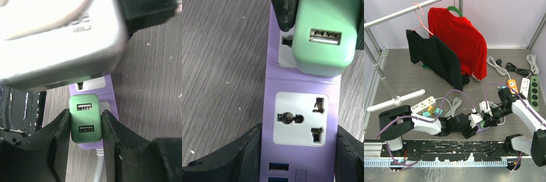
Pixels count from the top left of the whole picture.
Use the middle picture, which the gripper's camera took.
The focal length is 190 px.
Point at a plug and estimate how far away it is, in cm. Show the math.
Location: (325, 48)
Edges: (294, 32), (356, 39)
Size in the image = √((356 - 294)² + (39 - 32)²) = 62 px
True size ≈ 2.5 cm
Depth = focal length · true size / size in the image = 190 · 2.5 / 62 = 7.7 cm
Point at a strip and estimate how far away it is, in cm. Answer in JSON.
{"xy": [301, 85], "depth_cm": 12.2}
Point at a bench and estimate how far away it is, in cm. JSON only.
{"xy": [189, 74], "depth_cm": 15.0}
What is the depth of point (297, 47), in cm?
7.7
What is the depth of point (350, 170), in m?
0.090
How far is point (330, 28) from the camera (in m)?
0.074
